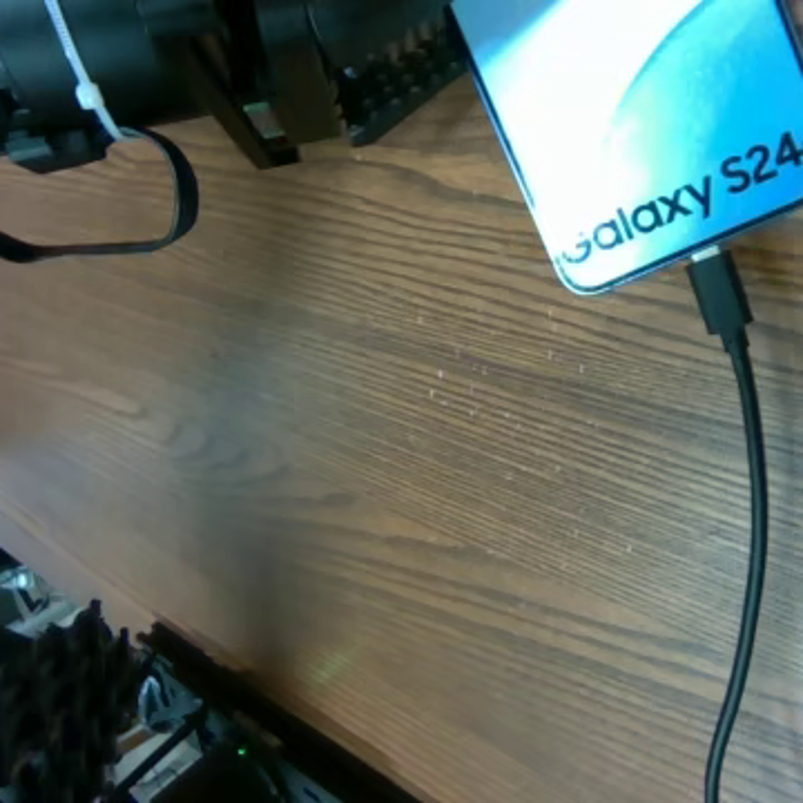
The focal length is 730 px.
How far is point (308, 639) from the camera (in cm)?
43.0
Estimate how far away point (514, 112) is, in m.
0.196
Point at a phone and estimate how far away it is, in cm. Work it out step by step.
Position in the image: (654, 103)
Opposite edges: (508, 154), (800, 43)
Size in the image = √((800 − 508)² + (154 − 43)²) = 312 px
True size ≈ 7.7 cm
Depth = focal length × true size / size in the image = 730 × 7.7 / 312 = 18.0 cm
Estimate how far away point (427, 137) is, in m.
0.251
